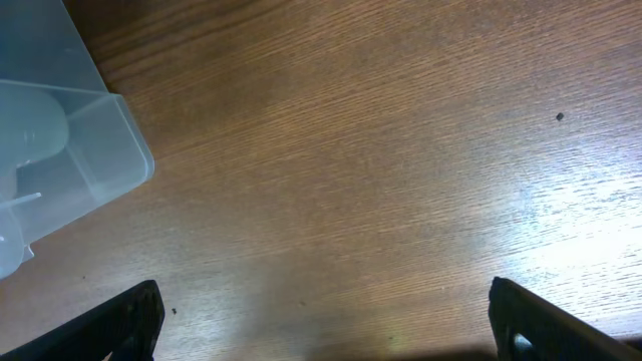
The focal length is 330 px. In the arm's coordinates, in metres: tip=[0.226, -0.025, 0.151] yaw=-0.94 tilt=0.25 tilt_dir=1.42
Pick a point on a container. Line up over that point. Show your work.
Container: at (76, 159)
Where the gripper would land: (357, 173)
Offset right in the image ≈ -0.252 m
Offset up in the image ≈ 0.001 m
Image right, in the arm's axes = (cos(yaw), sin(yaw)) = (cos(-0.94), sin(-0.94)) = (0.590, -0.808)
Image up, in the arm's axes = (-sin(yaw), cos(yaw)) = (0.808, 0.590)
Move = offset right × image right + offset up × image up = -0.252 × (0.590, -0.808) + 0.001 × (0.808, 0.590) = (-0.148, 0.204) m
Target = tip + move = (0.226, -0.025) + (-0.148, 0.204) = (0.078, 0.179) m
Length of the move = √((-0.148)² + 0.204²) = 0.252 m
Lined up to begin with (within 0.02 m)? 0.252 ≥ 0.02, so no
